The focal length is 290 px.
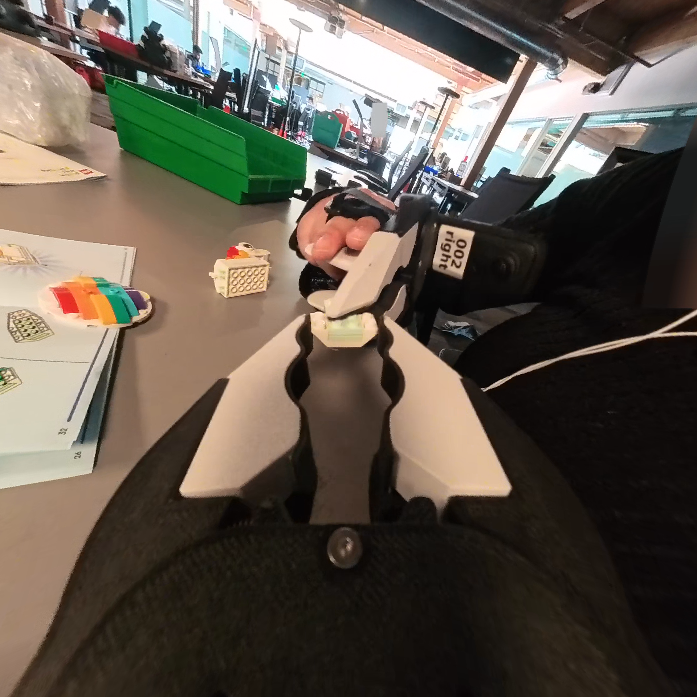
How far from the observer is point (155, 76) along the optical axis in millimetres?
3456

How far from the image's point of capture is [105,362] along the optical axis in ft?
0.592

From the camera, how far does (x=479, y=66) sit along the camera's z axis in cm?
467.8

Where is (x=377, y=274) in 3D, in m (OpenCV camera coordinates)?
(0.015, -0.039, 0.152)

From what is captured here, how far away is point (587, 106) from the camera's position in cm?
481.7

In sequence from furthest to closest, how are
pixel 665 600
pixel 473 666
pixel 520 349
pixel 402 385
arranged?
pixel 520 349 > pixel 665 600 > pixel 402 385 > pixel 473 666

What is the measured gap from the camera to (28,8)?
82.93 inches

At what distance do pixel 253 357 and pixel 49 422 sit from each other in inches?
4.61

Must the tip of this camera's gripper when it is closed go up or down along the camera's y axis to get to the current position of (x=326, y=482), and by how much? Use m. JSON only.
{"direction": "down", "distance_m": 0.097}

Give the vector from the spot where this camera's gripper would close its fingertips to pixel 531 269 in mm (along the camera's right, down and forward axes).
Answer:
(130, -41, 56)

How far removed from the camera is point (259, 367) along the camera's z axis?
98mm

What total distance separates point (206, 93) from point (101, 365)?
5.220 metres

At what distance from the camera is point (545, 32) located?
13.582 feet

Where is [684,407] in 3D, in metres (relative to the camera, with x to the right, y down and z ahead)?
(0.164, 0.029, 0.143)

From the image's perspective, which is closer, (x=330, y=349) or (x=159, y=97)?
(x=330, y=349)

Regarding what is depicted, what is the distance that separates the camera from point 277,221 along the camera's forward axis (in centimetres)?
51.8

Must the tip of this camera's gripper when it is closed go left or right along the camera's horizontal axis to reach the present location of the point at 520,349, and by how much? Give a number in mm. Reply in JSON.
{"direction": "right", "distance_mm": 144}

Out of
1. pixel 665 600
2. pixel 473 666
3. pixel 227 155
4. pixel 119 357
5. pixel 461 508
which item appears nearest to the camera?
pixel 473 666

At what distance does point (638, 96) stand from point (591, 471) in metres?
6.568

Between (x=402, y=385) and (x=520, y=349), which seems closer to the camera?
(x=402, y=385)

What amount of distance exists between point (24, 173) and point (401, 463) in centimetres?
53.9

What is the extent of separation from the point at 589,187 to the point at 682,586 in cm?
32.4

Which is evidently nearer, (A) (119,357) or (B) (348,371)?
(A) (119,357)

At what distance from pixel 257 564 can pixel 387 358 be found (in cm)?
7.2

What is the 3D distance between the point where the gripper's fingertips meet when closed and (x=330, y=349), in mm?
133

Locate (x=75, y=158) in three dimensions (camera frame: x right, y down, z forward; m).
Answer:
(-0.406, -0.282, 0.435)

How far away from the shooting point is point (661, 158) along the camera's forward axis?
9.70 inches
